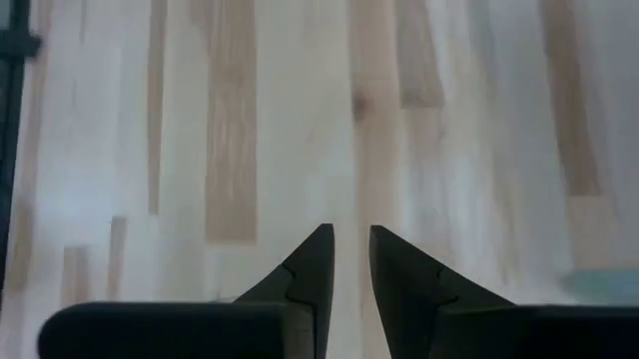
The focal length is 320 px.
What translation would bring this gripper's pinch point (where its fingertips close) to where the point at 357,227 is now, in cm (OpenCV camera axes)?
(2.1, 2.0, 17.0)

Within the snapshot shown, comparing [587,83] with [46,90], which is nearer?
[587,83]

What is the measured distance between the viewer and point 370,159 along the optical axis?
28.6 centimetres

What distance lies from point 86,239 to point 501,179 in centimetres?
37.3

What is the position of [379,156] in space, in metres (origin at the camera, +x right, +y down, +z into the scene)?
(0.052, -0.024, 0.286)

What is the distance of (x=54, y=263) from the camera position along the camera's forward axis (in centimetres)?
29.1

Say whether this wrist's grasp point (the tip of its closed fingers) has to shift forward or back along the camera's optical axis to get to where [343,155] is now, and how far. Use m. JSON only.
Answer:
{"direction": "forward", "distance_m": 0.179}

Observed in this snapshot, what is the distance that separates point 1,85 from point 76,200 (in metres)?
0.144

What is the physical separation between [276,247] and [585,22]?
343 millimetres

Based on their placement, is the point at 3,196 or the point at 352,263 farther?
the point at 3,196

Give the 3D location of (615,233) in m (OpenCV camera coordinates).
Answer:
(0.243, 0.042, 0.265)

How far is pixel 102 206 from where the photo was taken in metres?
0.296

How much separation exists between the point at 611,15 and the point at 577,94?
8.1 cm

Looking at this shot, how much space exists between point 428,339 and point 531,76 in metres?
0.307

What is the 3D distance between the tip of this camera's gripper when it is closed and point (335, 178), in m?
0.178

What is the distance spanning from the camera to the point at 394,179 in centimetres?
28.2

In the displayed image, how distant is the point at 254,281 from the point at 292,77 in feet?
0.613

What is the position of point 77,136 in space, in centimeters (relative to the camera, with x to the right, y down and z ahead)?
(-23.2, -4.5, 30.6)

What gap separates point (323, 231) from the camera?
9.7 centimetres

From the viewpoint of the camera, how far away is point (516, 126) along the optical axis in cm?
28.1

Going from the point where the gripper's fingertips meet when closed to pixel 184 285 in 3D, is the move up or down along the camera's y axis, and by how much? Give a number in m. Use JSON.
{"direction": "down", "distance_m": 0.071}

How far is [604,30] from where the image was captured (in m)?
0.287

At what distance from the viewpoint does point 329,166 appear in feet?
0.942

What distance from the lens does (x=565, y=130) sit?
278 millimetres

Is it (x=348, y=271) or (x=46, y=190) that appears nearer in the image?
(x=348, y=271)
